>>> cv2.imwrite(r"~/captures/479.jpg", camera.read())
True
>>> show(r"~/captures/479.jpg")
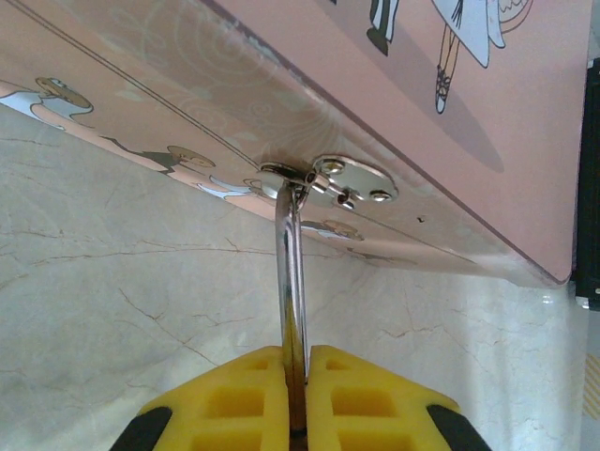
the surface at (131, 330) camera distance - 12 cm
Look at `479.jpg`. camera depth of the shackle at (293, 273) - 7 cm
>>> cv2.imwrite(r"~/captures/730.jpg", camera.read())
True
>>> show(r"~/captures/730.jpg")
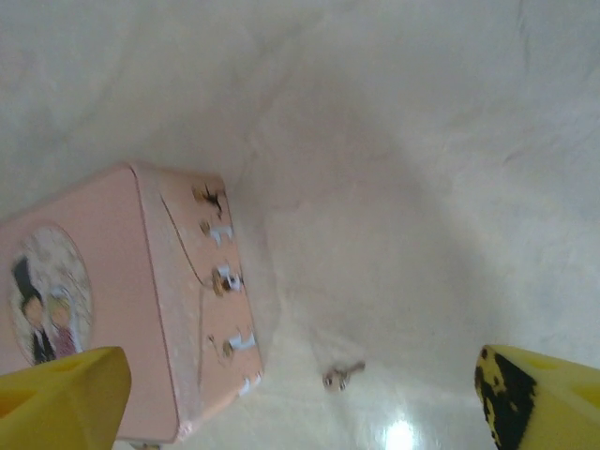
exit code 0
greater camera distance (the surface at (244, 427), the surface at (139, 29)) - The surface at (139, 29)
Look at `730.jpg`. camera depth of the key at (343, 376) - 26 cm
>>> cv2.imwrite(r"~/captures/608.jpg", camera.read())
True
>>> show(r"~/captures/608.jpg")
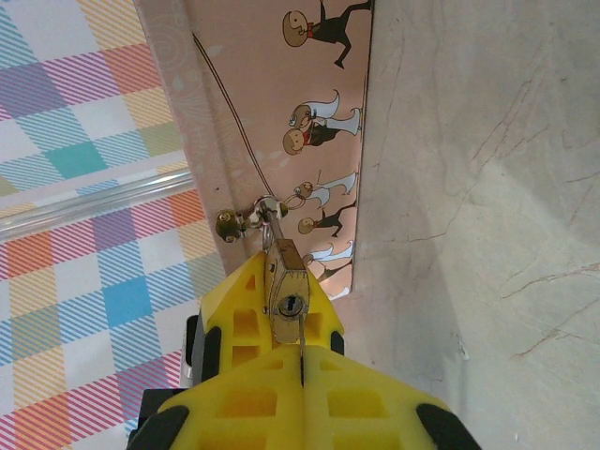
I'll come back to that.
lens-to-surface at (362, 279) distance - 25 cm
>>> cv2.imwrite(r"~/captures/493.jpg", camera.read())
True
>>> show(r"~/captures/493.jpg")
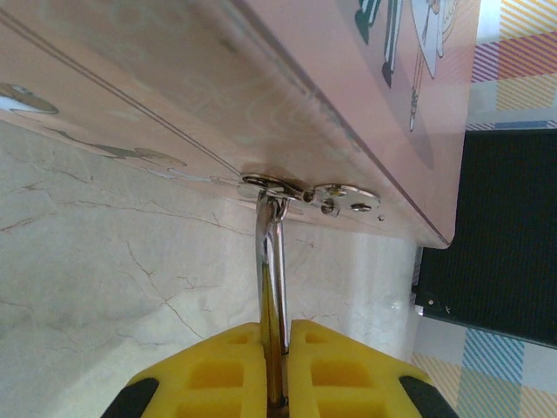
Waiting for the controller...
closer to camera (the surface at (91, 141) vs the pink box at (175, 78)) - The pink box at (175, 78)
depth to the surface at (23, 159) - 9 cm
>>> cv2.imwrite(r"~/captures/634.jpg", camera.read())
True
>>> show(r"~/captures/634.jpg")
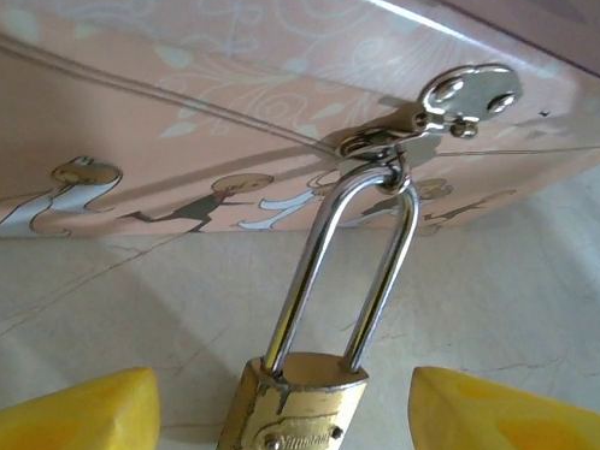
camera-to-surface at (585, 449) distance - 7 cm
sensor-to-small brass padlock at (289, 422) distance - 10 cm
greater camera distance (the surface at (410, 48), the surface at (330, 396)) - The surface at (330, 396)
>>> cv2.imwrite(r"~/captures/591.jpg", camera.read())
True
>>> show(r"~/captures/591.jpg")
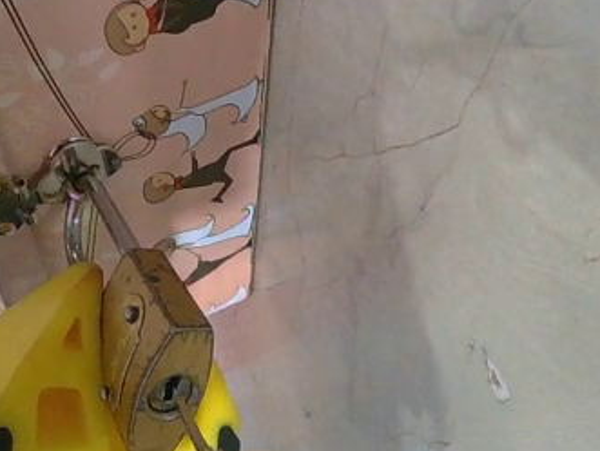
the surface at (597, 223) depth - 11 cm
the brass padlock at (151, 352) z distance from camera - 13 cm
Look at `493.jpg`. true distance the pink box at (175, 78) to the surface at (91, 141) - 5 cm
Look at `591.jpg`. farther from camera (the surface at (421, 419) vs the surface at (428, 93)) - The surface at (421, 419)
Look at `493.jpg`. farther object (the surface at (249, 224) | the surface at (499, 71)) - The surface at (499, 71)
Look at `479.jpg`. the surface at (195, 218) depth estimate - 14 cm
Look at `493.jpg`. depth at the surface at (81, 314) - 11 cm
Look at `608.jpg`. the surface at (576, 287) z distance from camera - 10 cm
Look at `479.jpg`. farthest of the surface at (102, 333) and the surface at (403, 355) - The surface at (403, 355)
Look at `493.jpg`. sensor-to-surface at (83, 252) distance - 10 cm
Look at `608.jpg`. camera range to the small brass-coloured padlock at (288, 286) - 13 cm
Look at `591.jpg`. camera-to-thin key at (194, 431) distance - 13 cm
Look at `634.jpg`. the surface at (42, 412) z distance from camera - 7 cm
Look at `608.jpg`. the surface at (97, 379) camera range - 67 cm
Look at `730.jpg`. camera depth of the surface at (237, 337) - 27 cm
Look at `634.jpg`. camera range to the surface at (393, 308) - 16 cm
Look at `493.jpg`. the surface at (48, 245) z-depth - 10 cm
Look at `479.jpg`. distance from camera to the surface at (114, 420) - 12 cm
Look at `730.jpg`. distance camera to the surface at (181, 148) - 32 cm
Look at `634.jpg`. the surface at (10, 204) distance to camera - 8 cm
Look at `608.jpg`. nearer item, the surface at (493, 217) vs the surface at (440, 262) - The surface at (493, 217)
